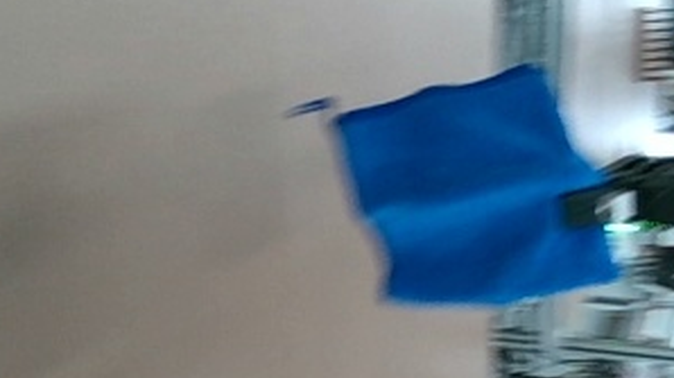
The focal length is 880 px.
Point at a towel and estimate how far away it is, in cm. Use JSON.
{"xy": [462, 168], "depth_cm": 50.5}
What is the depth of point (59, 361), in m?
0.609
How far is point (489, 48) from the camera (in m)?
1.507
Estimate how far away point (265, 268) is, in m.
0.864
